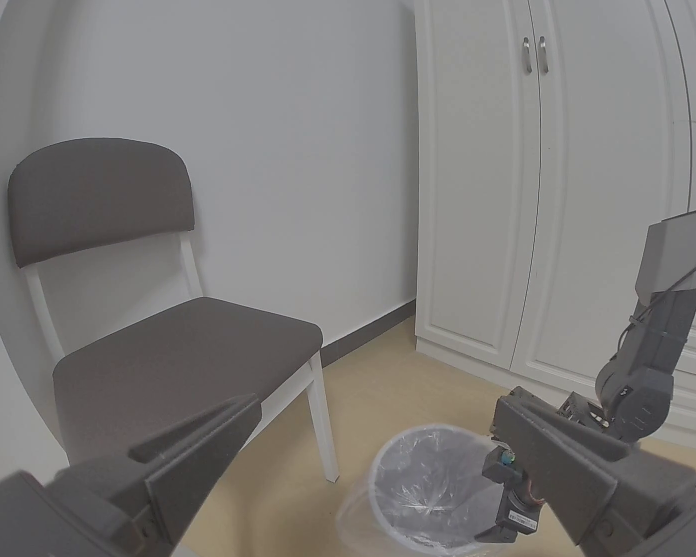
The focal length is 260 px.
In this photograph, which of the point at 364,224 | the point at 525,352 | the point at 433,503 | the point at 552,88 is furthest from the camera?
the point at 364,224

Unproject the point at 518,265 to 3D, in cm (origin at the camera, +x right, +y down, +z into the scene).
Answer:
(49.3, -3.7, 65.4)

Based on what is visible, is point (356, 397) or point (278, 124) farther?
point (356, 397)

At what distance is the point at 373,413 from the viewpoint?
2.496 ft

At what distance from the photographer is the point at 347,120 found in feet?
2.74

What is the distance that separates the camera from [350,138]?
863 millimetres

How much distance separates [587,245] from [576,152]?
9.64 inches

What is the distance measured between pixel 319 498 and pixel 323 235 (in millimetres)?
768

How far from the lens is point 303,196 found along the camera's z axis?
2.611ft

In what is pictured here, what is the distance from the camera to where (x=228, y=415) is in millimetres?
76

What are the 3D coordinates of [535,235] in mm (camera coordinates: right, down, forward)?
(513, -118, 599)

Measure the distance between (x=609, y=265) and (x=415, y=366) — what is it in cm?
75.0

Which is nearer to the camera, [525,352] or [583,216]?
[583,216]

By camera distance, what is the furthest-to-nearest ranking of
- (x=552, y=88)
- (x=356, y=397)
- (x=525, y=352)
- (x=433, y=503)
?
(x=356, y=397)
(x=525, y=352)
(x=552, y=88)
(x=433, y=503)

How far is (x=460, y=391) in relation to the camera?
80.6cm

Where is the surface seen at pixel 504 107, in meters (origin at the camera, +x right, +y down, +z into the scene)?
(0.429, -0.481, 0.558)

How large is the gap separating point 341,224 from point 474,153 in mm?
508

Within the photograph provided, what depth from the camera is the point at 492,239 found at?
69.7 centimetres

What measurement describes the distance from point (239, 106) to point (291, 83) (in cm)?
19.0

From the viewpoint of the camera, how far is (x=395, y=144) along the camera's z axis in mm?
1021

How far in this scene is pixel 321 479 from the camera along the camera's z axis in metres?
0.55

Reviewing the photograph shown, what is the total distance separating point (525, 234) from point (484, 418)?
57.2 cm

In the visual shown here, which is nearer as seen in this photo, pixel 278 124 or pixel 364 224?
pixel 278 124
